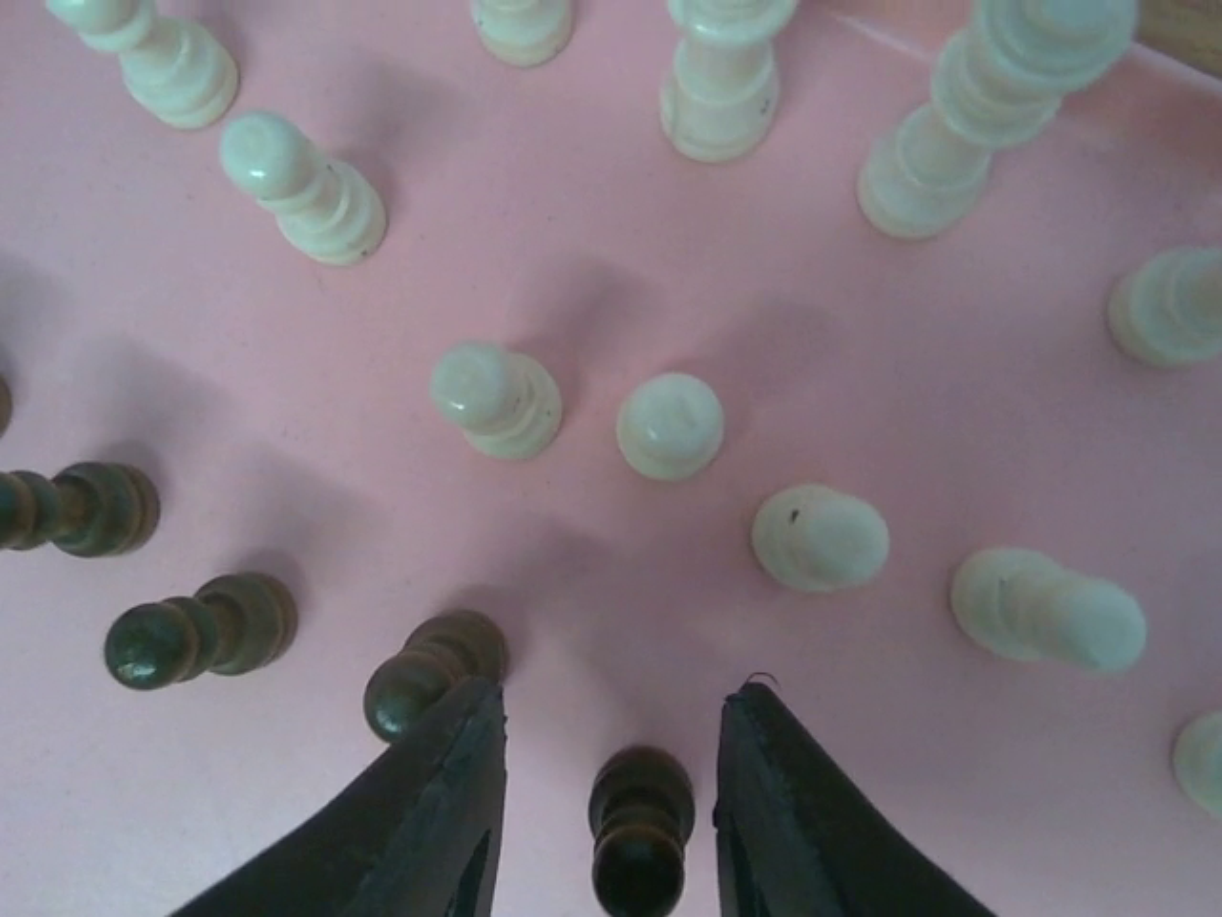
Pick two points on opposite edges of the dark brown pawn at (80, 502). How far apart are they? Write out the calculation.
Physical size: about 1.4 cm
Endpoints: (80, 463), (80, 556)
Size in the image = 556 - 463 = 93 px
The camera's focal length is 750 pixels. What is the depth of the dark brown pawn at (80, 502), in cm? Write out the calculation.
Depth = focal length * physical size / size in the image = 750 * 1.4 / 93 = 11.3 cm
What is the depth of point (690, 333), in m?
0.12
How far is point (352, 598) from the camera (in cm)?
11.8
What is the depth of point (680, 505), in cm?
11.6
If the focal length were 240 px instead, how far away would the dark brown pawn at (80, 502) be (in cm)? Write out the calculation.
Depth = focal length * physical size / size in the image = 240 * 1.4 / 93 = 3.6 cm
